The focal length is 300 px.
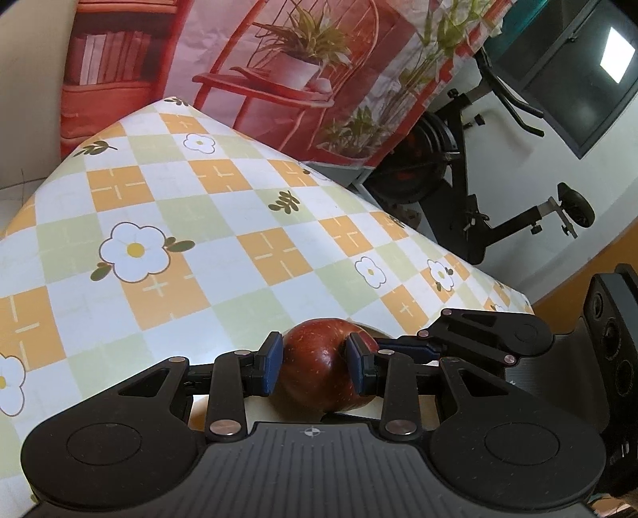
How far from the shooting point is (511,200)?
1.230 meters

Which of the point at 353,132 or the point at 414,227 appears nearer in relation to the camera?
the point at 353,132

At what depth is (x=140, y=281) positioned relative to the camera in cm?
18.6

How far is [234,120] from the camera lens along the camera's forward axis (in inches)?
26.58

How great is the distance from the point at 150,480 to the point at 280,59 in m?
0.760

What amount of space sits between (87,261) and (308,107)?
30.67 inches

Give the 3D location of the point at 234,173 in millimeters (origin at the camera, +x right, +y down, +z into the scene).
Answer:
(-87, -105, 310)

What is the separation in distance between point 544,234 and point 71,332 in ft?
5.533

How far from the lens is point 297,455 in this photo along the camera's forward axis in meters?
0.053

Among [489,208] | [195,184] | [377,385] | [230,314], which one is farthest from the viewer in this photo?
[489,208]

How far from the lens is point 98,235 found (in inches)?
7.23

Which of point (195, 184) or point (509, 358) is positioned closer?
point (509, 358)

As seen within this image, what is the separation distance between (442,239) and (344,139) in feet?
2.182

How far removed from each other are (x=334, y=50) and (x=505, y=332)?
2.515ft

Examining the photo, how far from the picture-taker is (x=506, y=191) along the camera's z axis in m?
1.238

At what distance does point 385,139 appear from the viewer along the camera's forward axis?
1.135 m

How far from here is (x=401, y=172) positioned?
4.389ft

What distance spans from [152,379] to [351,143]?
1114 mm

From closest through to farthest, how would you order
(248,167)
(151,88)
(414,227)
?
(248,167), (151,88), (414,227)

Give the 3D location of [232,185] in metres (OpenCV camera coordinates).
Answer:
(-0.084, -0.088, 0.297)

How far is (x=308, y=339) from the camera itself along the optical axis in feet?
0.500

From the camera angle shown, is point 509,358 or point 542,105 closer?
point 509,358

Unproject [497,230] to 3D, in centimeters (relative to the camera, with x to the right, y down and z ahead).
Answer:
(78.7, -16.6, 109.6)
